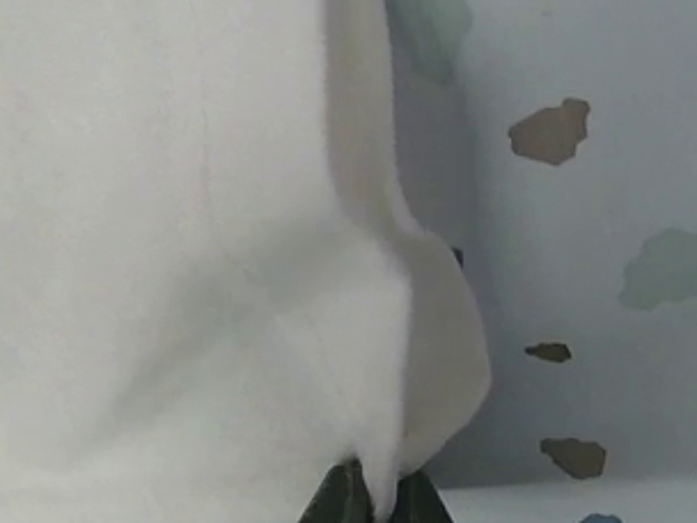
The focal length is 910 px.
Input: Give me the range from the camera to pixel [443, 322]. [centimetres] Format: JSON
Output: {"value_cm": 12.6}
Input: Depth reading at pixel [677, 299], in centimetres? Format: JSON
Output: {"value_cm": 11.8}
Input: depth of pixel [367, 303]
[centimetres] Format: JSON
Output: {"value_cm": 12.7}
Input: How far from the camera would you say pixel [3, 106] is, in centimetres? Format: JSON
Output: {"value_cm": 12.5}
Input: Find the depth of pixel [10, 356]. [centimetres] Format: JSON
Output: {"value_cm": 15.0}
